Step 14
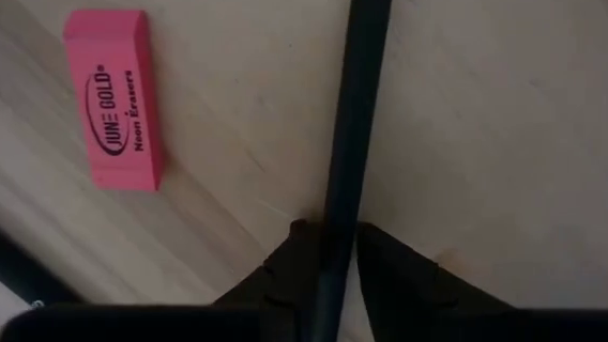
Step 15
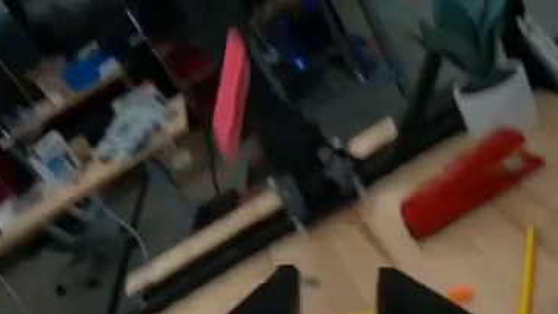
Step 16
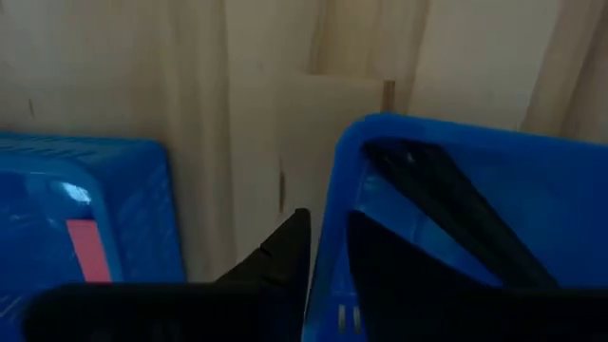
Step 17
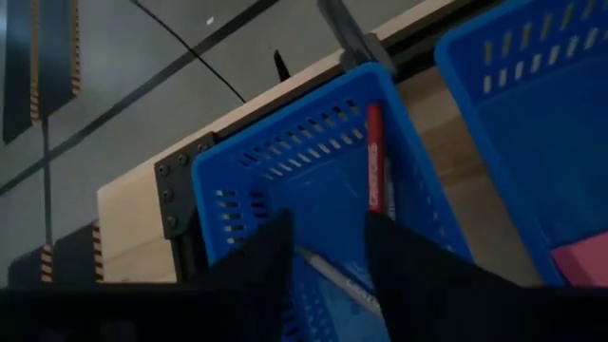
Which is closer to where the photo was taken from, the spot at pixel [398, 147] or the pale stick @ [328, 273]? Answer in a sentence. In this photo, of the spot at pixel [398, 147] and the pale stick @ [328, 273], the one closer to the camera is the spot at pixel [398, 147].
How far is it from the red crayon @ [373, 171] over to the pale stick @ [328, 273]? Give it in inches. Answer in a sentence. A string stretched from the red crayon @ [373, 171] to the pale stick @ [328, 273] would measure 2.8 inches.
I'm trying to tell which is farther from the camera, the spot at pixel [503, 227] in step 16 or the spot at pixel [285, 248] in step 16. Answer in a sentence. When the spot at pixel [503, 227] in step 16 and the spot at pixel [285, 248] in step 16 are compared by camera distance, the farther is the spot at pixel [503, 227] in step 16.
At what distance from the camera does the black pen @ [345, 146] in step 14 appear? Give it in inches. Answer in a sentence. Looking through the camera, the black pen @ [345, 146] in step 14 is about 3.6 inches away.
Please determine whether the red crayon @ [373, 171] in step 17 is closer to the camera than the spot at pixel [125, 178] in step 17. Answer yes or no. yes
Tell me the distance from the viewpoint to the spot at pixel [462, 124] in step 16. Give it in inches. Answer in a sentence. Relative to the camera, the spot at pixel [462, 124] in step 16 sits at a depth of 4.6 inches.
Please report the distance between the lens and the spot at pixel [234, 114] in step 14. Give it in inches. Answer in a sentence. The spot at pixel [234, 114] in step 14 appears at a camera distance of 3.8 inches.
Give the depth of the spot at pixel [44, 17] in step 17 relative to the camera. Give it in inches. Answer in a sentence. In camera coordinates, the spot at pixel [44, 17] in step 17 has a depth of 93.1 inches.
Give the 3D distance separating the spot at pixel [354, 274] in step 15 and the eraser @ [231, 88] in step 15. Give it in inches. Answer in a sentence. The vector from the spot at pixel [354, 274] in step 15 to the eraser @ [231, 88] in step 15 has a length of 17.4 inches.
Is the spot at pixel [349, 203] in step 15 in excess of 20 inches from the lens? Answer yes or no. yes
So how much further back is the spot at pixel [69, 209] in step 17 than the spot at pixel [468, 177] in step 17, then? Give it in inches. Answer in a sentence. Taking the spot at pixel [468, 177] in step 17 as the reference, the spot at pixel [69, 209] in step 17 is farther away by 66.1 inches.
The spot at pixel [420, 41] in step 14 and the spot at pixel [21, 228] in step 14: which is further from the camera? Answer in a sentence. Of the spot at pixel [420, 41] in step 14 and the spot at pixel [21, 228] in step 14, the more distant from the viewpoint is the spot at pixel [21, 228] in step 14.
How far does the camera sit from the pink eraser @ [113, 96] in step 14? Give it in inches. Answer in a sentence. The estimated depth of the pink eraser @ [113, 96] in step 14 from the camera is 3.6 inches.
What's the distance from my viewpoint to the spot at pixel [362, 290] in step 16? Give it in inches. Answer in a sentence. The estimated depth of the spot at pixel [362, 290] in step 16 from the camera is 3.4 inches.
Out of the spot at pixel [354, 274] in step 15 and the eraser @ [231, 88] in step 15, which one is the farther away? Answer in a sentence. From the camera's viewpoint, the farther of the spot at pixel [354, 274] in step 15 and the eraser @ [231, 88] in step 15 is the spot at pixel [354, 274] in step 15.
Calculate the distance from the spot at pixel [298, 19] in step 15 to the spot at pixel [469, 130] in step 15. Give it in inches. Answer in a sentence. distance from the spot at pixel [298, 19] in step 15 to the spot at pixel [469, 130] in step 15 is roughly 114.2 inches
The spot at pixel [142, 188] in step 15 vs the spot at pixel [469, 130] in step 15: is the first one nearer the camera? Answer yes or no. no
